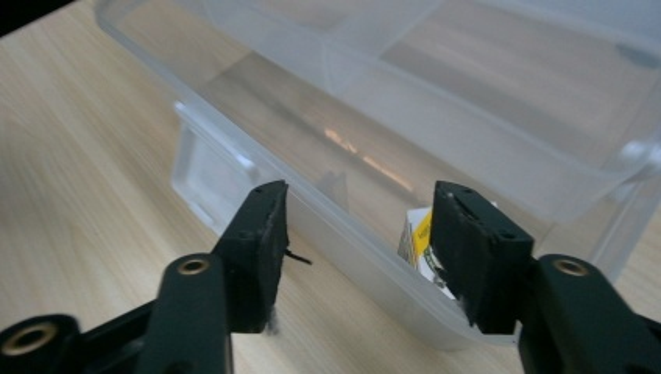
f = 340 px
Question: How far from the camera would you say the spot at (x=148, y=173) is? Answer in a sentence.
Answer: I'd say 27.5 centimeters.

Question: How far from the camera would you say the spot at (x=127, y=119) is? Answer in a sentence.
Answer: I'd say 31.0 centimeters.

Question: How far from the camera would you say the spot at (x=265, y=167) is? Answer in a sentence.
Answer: I'd say 15.1 centimeters.

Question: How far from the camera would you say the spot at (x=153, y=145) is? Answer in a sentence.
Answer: I'd say 29.0 centimeters.

